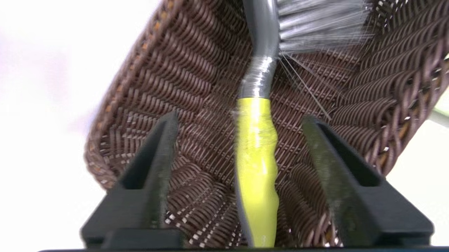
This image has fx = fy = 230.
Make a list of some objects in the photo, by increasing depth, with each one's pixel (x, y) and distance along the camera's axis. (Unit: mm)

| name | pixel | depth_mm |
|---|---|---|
| yellow handled brush | [277, 28] | 151 |
| light green object | [442, 107] | 203 |
| brown wicker basket | [192, 58] | 232 |

